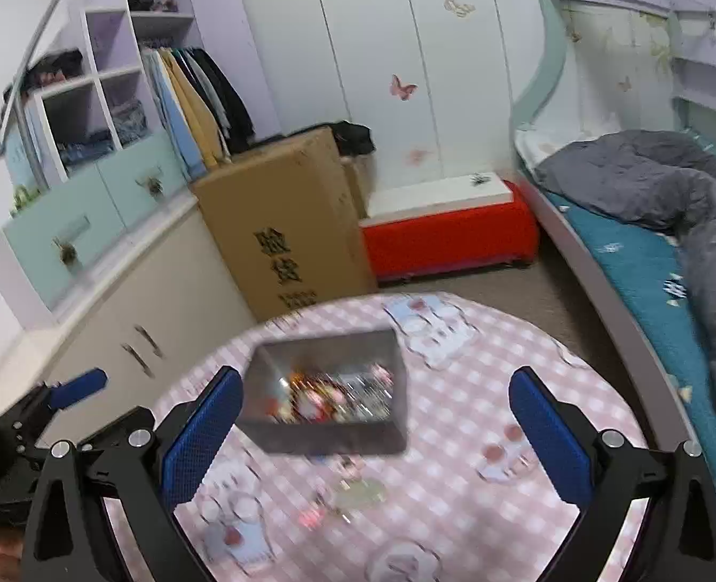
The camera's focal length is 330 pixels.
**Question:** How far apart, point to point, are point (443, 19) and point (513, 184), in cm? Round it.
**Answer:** I'd say 88 cm.

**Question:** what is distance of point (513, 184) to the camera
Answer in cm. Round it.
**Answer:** That's 146 cm.

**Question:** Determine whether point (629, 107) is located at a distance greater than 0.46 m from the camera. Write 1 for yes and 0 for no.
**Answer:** 1

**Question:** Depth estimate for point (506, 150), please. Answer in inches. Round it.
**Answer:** Looks like 55 in.

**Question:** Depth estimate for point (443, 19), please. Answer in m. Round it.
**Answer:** It's 1.05 m away.

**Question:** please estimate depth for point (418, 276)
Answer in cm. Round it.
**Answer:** Point (418, 276) sits about 160 cm away.

